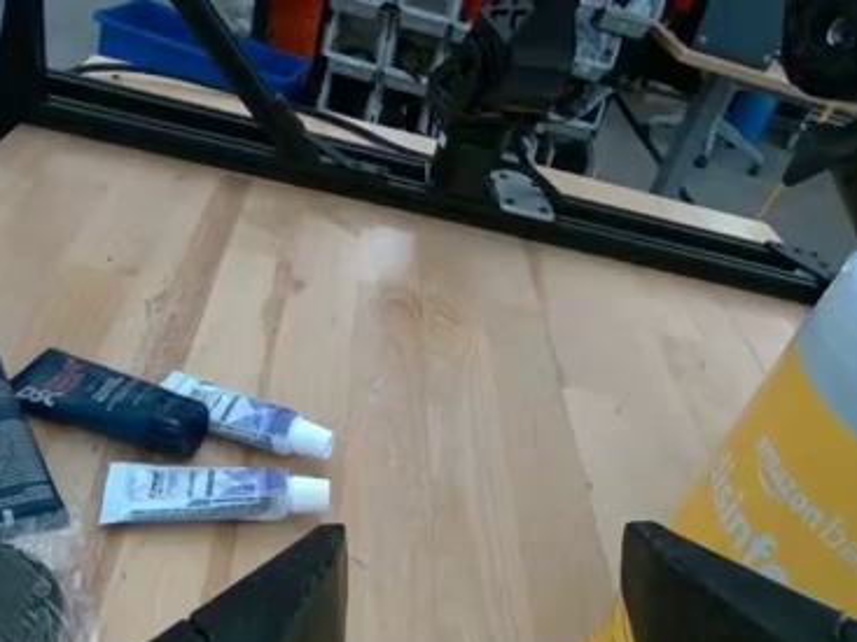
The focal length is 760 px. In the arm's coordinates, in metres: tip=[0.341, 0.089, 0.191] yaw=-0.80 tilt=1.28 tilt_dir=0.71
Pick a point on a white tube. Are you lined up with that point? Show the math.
White tube: at (155, 493)
Going straight down, the gripper lands: below the picture
Offset right in the picture ≈ -0.090 m
Offset up in the picture ≈ 0.173 m
Picture right, in the arm's axes = (cos(yaw), sin(yaw)) = (cos(-0.80), sin(-0.80)) = (0.697, -0.717)
Picture up, in the arm's axes = (-sin(yaw), cos(yaw)) = (0.717, 0.697)
Move = offset right * picture right + offset up * picture up = -0.090 * (0.697, -0.717) + 0.173 * (0.717, 0.697) = (0.061, 0.185) m
Goal = tip + move = (0.341, 0.089) + (0.061, 0.185) = (0.402, 0.274) m
Distance to move = sqrt(0.061^2 + 0.185^2) = 0.195 m
Lined up (within 0.02 m)? 0.195 >= 0.02, so no
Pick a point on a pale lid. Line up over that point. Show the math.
Pale lid: at (304, 489)
Going straight down, the gripper lands: below the picture
Offset right in the picture ≈ -0.025 m
Offset up in the picture ≈ 0.186 m
Picture right, in the arm's axes = (cos(yaw), sin(yaw)) = (cos(-0.80), sin(-0.80)) = (0.697, -0.717)
Picture up, in the arm's axes = (-sin(yaw), cos(yaw)) = (0.717, 0.697)
Move = offset right * picture right + offset up * picture up = -0.025 * (0.697, -0.717) + 0.186 * (0.717, 0.697) = (0.116, 0.148) m
Goal = tip + move = (0.341, 0.089) + (0.116, 0.148) = (0.457, 0.237) m
Distance to move = sqrt(0.116^2 + 0.148^2) = 0.188 m
Lined up to begin with (within 0.02 m)? 0.188 >= 0.02, so no
